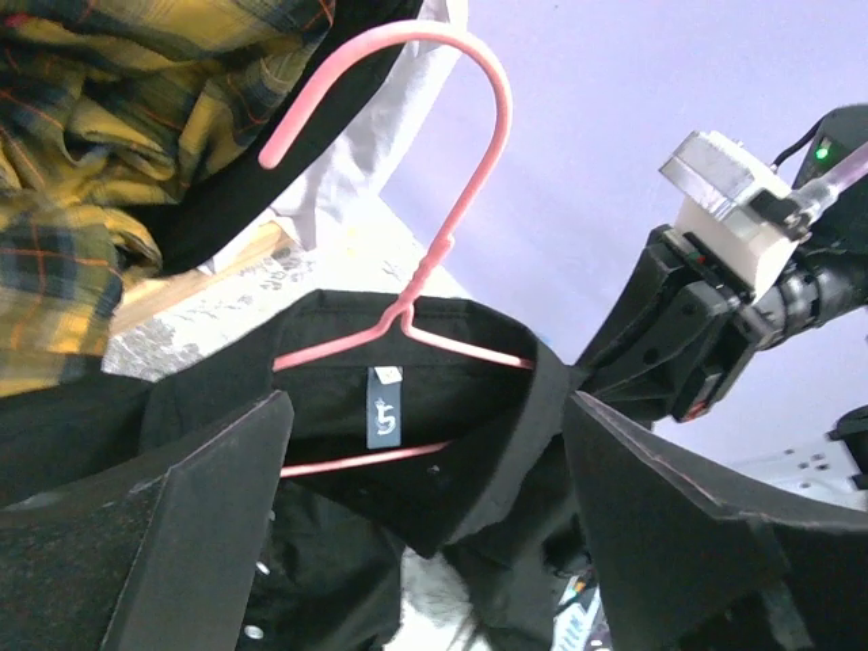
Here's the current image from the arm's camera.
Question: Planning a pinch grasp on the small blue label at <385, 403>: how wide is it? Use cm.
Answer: I'd estimate 1.6 centimetres.

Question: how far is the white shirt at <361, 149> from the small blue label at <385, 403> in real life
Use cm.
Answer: ~43.6 centimetres

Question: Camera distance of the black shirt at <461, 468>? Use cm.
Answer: That's 26.3 centimetres.

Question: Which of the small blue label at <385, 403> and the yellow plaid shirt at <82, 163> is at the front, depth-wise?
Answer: Should be the small blue label.

